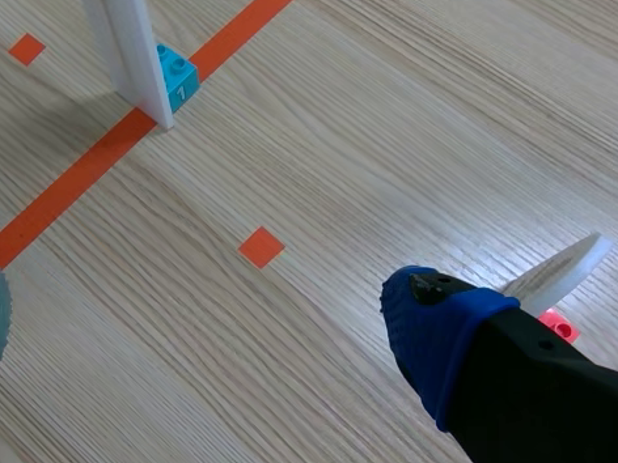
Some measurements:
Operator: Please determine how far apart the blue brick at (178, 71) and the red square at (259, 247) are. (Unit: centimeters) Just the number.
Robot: 12.3
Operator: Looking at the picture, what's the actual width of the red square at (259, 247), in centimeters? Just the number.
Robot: 1.9
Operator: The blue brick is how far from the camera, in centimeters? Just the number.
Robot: 31.8
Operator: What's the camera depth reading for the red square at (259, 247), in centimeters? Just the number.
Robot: 30.0
